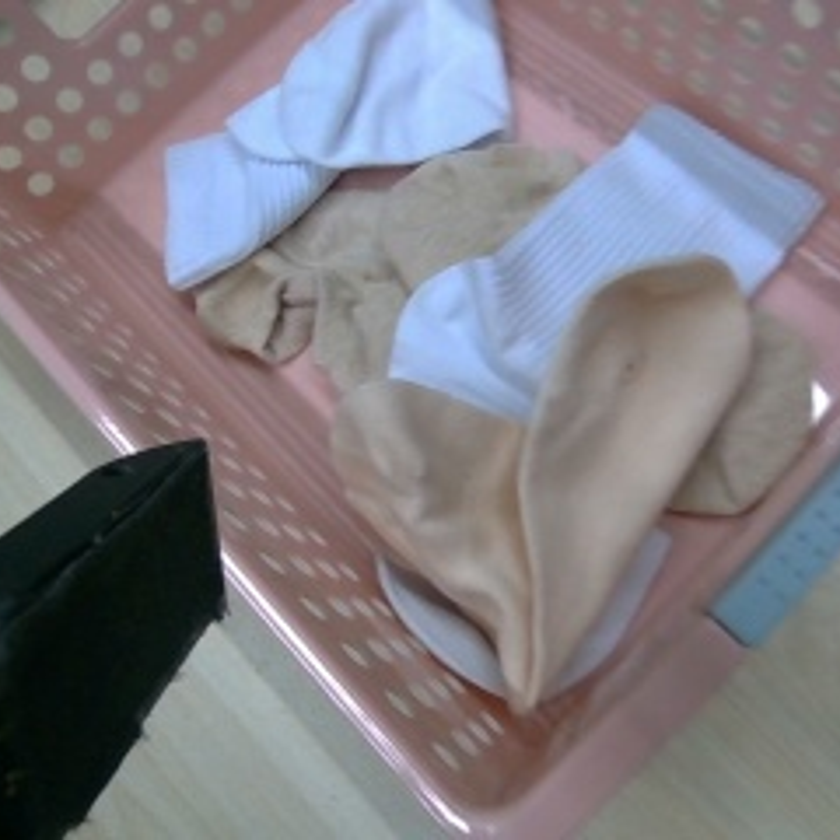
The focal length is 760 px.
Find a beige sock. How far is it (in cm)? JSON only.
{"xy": [516, 512], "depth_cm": 20.2}
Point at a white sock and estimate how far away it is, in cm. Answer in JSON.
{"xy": [390, 96], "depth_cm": 27.6}
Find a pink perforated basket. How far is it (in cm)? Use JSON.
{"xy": [15, 106], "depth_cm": 25.8}
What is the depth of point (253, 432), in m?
0.262
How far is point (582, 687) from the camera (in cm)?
21.9
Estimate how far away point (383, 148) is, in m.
0.270
